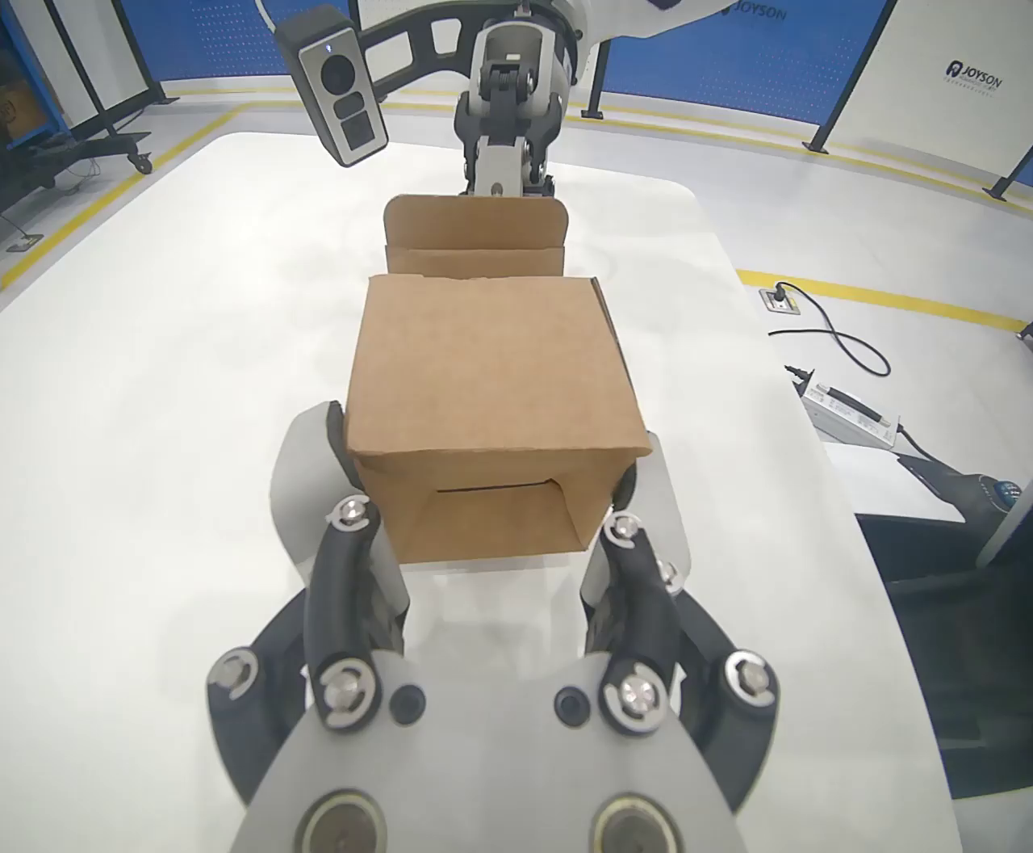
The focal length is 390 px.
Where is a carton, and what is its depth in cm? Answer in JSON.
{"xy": [484, 371], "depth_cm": 10.9}
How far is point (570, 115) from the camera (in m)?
2.42
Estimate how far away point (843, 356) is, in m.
1.20
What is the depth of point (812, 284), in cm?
142.8
